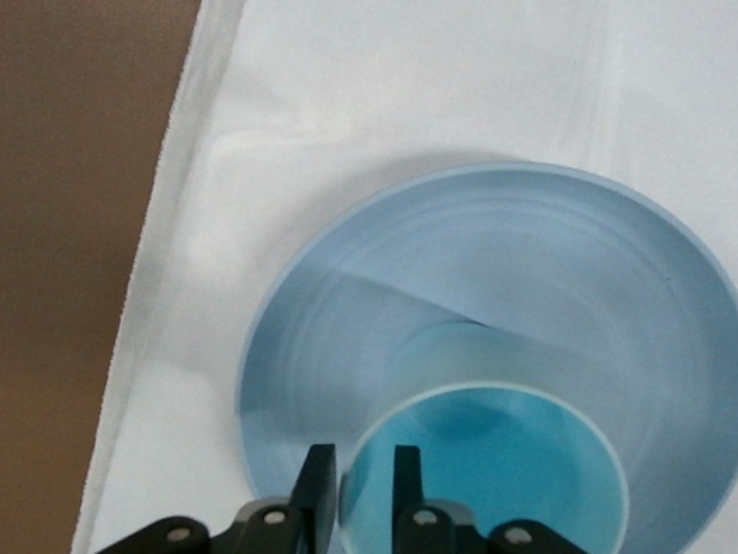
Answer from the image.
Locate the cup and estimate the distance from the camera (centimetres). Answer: x=505, y=470, 19.9 centimeters
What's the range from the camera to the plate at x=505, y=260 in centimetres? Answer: 20.6
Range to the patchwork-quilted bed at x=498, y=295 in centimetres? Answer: not found
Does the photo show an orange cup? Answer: nope
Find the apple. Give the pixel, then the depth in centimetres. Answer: not found
